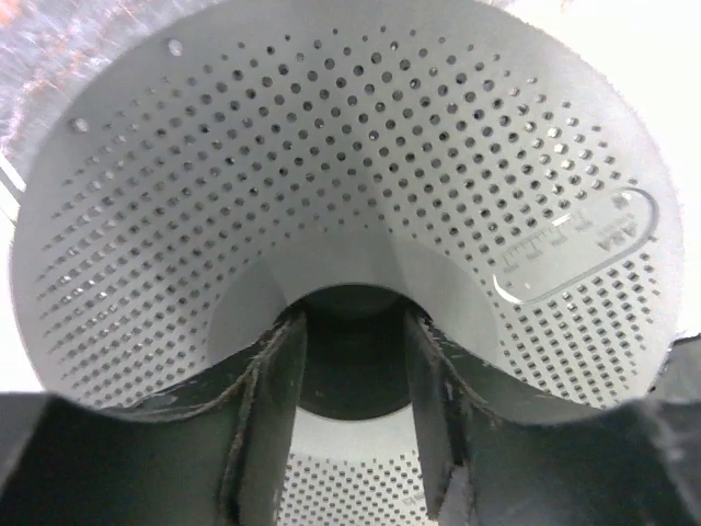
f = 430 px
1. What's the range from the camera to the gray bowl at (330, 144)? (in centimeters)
11.9 centimeters.
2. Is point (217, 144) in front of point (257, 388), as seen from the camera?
No.
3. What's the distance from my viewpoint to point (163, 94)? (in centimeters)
11.3 centimeters.
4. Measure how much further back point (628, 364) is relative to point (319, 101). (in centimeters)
3.0 centimeters.
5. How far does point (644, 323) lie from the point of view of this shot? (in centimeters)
13.7 centimeters.
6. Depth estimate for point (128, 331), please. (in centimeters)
14.0 centimeters.
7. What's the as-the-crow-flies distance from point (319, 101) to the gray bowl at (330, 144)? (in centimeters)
1.2 centimeters.
